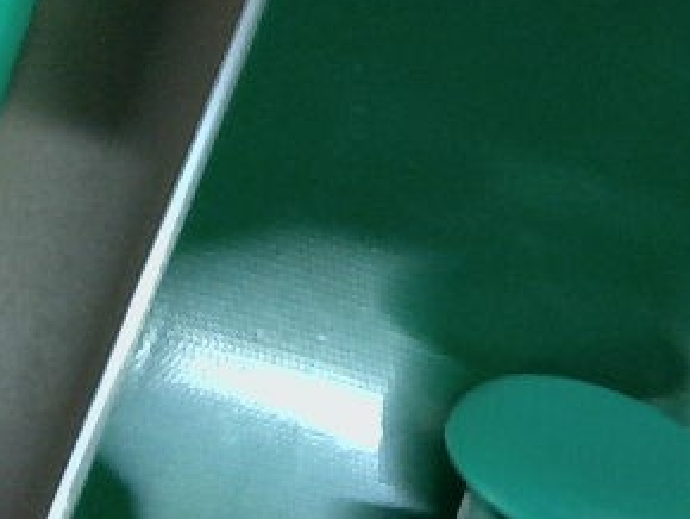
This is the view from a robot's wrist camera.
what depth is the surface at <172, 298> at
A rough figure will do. 144mm
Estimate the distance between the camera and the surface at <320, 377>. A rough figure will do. 148mm
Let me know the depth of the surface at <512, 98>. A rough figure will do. 139mm
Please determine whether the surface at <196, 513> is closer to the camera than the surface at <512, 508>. no
